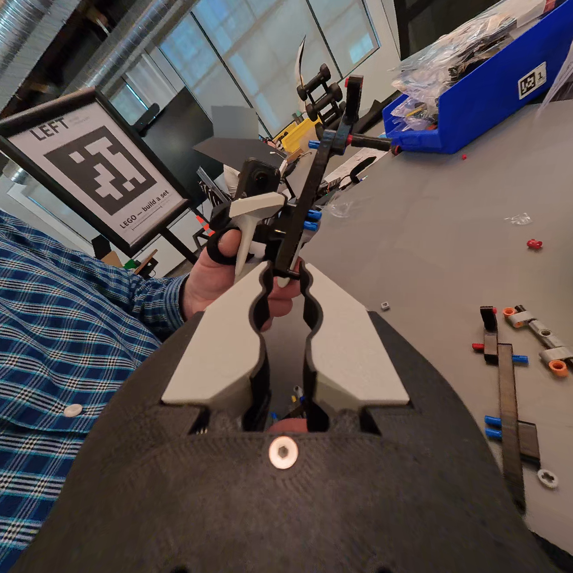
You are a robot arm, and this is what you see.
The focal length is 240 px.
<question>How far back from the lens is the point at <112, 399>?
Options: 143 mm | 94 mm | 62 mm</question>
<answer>62 mm</answer>
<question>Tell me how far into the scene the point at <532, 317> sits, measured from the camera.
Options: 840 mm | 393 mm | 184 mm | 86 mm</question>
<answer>184 mm</answer>
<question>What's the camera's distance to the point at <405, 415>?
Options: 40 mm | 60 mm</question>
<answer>60 mm</answer>
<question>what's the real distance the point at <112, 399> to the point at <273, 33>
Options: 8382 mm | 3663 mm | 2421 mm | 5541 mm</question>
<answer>5541 mm</answer>
